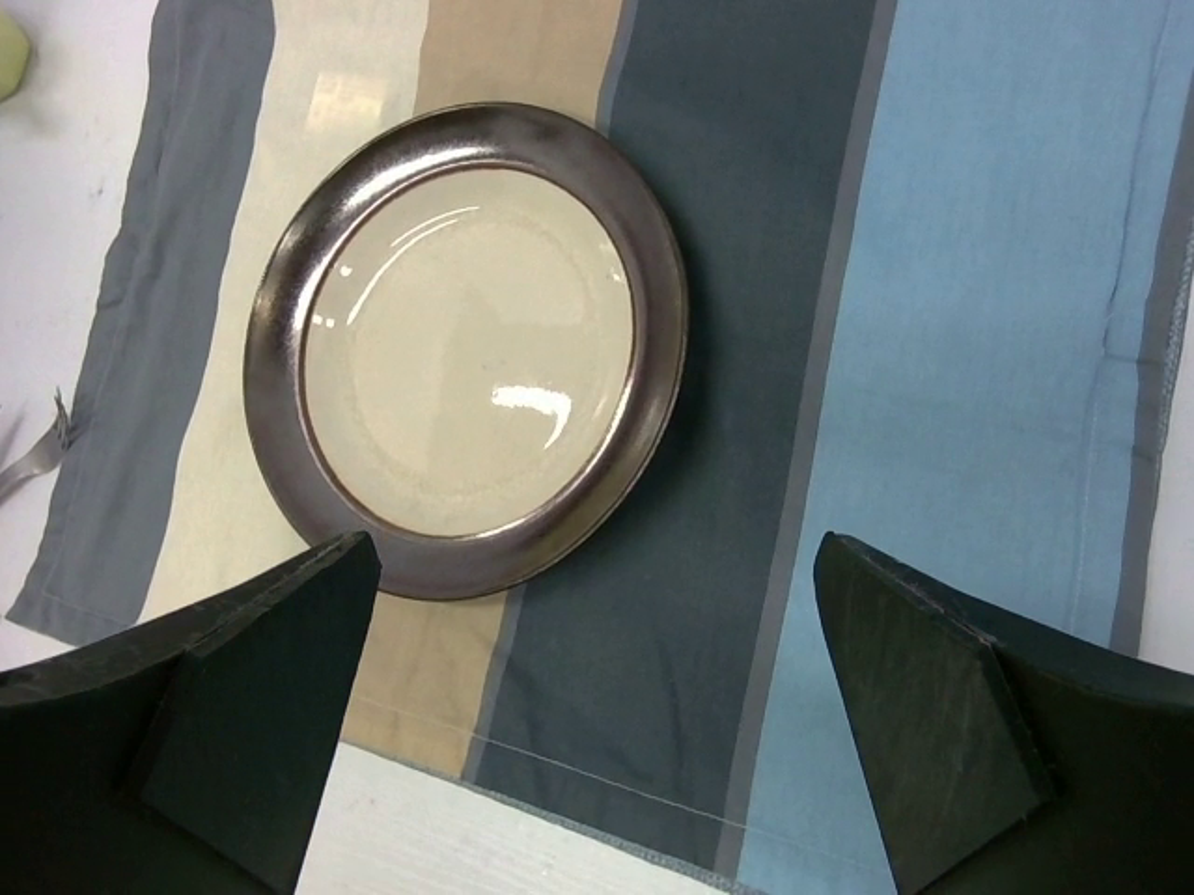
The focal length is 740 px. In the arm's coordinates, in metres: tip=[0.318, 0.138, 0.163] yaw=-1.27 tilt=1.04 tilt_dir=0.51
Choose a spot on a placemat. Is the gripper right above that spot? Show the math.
Placemat: pixel (989, 280)
Going straight down, the gripper lands at: (727, 551)
Gap right in the picture ≈ 0.102 m
Gap up in the picture ≈ 0.099 m
Picture right, in the arm's axes = (cos(yaw), sin(yaw)) = (cos(-1.27), sin(-1.27)) = (0.296, -0.955)
Picture up, in the arm's axes = (-sin(yaw), cos(yaw)) = (0.955, 0.296)
Move = gap right · picture right + gap up · picture up = 0.102 · (0.296, -0.955) + 0.099 · (0.955, 0.296) = (0.125, -0.068) m
Goal = tip + move = (0.318, 0.138) + (0.125, -0.068) = (0.443, 0.070) m
Length of the move = √(0.125² + (-0.068)²) = 0.142 m
Lined up (within 0.02 m)? 0.142 ≥ 0.02, so no
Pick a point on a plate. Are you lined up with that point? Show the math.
Plate: pixel (467, 345)
Going straight down, the gripper lands at: (727, 551)
Gap right in the picture ≈ -0.115 m
Gap up in the picture ≈ 0.094 m
Picture right, in the arm's axes = (cos(yaw), sin(yaw)) = (cos(-1.27), sin(-1.27)) = (0.296, -0.955)
Picture up, in the arm's axes = (-sin(yaw), cos(yaw)) = (0.955, 0.296)
Move = gap right · picture right + gap up · picture up = -0.115 · (0.296, -0.955) + 0.094 · (0.955, 0.296) = (0.056, 0.138) m
Goal = tip + move = (0.318, 0.138) + (0.056, 0.138) = (0.374, 0.276) m
Length of the move = √(0.056² + 0.138²) = 0.149 m
Lined up (within 0.02 m)? 0.149 ≥ 0.02, so no
